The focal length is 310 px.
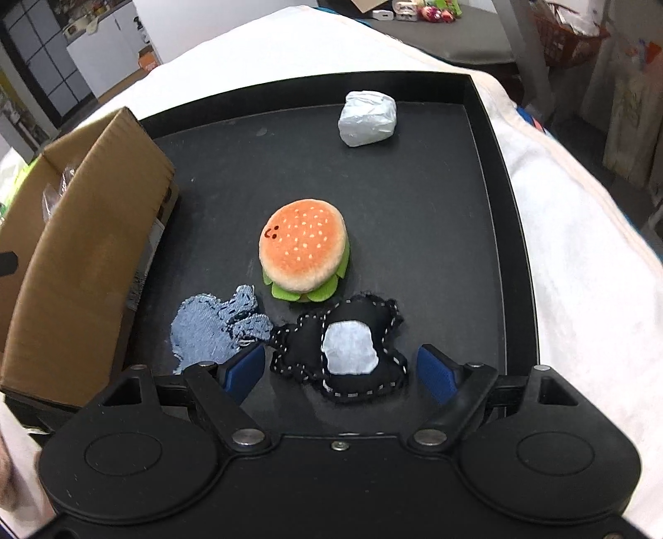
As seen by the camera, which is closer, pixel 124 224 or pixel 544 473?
pixel 544 473

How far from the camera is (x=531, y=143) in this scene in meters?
0.21

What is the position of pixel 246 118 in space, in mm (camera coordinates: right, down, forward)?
(-95, -158, 278)

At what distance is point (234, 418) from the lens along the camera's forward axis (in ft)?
0.20

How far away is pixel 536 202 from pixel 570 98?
560mm

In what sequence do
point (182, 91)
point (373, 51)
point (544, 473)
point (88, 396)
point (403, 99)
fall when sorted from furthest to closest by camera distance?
point (182, 91) > point (373, 51) > point (403, 99) > point (88, 396) > point (544, 473)

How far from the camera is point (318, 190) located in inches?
8.55

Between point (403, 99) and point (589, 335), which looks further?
point (403, 99)

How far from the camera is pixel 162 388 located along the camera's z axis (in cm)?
7.9

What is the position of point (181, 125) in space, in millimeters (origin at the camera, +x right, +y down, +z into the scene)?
(-180, -168, 289)

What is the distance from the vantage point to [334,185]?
0.22 metres

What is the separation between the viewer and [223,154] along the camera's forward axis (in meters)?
0.26

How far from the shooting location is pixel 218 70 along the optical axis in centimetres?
39.4

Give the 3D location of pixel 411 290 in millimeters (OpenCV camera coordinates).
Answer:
(41, 10, 174)

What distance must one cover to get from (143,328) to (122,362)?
0.103 feet

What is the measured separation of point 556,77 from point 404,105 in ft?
1.33

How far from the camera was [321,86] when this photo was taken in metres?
0.25

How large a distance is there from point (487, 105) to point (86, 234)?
32.2 cm

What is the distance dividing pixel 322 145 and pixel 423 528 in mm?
252

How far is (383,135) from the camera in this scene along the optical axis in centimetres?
21.9

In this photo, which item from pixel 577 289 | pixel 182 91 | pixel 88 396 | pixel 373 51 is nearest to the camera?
pixel 88 396

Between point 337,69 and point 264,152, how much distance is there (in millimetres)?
169
